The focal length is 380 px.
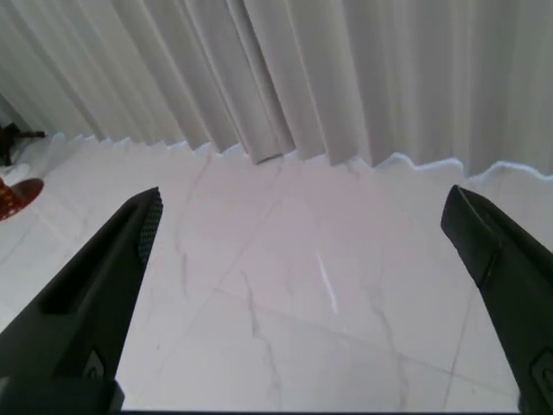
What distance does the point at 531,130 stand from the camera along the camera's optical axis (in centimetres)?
120.0

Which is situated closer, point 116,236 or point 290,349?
point 116,236

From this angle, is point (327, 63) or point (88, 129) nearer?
point (327, 63)

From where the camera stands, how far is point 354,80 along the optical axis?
131.2 centimetres

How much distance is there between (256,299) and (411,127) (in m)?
0.841

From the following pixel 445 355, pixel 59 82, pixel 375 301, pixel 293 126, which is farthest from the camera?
pixel 59 82

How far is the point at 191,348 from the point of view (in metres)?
1.181

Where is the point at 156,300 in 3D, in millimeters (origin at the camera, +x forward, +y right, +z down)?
(1367, -443, 343)

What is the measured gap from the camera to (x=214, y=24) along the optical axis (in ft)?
4.617

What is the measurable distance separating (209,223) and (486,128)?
43.17 inches

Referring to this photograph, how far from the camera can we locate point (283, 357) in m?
1.072

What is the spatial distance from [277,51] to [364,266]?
2.726 feet

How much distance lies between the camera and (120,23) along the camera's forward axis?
1.649 meters

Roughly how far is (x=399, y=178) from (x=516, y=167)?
0.396 m

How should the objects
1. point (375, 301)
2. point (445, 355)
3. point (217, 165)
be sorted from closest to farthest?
point (445, 355)
point (375, 301)
point (217, 165)

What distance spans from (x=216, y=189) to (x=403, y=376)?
1098 mm

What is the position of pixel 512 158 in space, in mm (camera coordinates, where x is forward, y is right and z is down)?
(1309, 830, -172)

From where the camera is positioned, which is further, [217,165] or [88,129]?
[88,129]

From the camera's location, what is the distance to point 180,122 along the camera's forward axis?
1934mm

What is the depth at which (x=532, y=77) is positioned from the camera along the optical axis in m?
1.092

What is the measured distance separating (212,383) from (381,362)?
487 mm

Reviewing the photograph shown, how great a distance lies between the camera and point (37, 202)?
2.119m

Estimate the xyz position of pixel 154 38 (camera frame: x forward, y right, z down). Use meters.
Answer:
(1.634, -0.535, -0.744)
